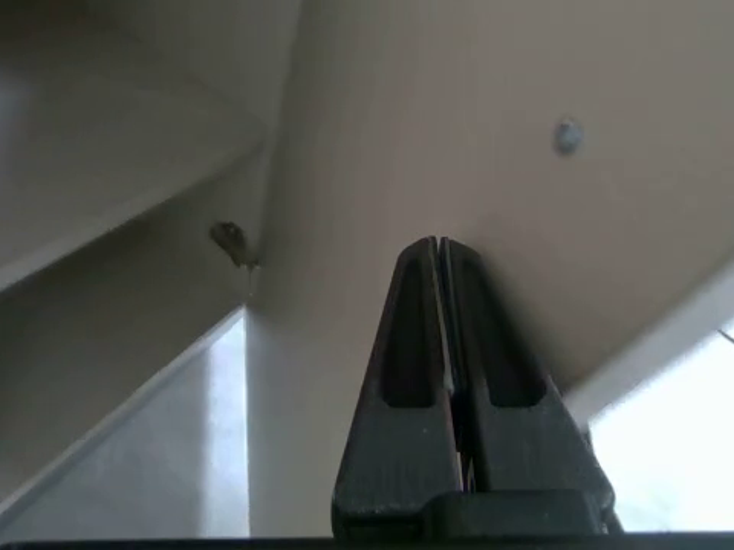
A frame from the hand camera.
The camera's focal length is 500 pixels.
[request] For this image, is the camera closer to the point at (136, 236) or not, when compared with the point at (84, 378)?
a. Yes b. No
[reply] b
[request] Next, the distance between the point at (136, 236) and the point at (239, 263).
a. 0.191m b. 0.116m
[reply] a
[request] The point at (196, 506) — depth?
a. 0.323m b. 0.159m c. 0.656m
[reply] c
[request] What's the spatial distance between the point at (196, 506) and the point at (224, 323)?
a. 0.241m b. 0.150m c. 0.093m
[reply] a
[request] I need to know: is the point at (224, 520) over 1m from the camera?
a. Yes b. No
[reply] b
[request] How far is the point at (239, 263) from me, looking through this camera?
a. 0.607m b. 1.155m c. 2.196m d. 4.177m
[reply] a
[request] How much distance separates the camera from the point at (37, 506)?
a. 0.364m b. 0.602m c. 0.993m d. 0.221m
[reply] b
